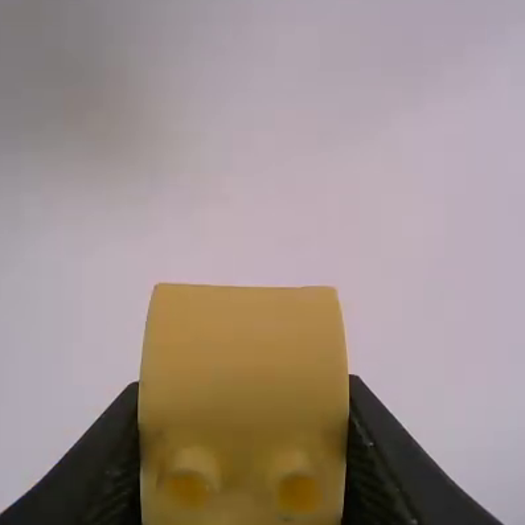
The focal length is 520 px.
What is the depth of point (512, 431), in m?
0.332
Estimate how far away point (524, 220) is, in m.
0.239
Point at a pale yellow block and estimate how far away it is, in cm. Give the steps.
Location: (242, 381)
Edges: (139, 408), (348, 408)
Size in the image = 348 − 139 = 209 px
True size ≈ 3.2 cm
Distance from the camera = focal length × true size ÷ size in the image = 520 × 3.2 ÷ 209 = 8.0 cm
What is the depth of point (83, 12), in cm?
13.5
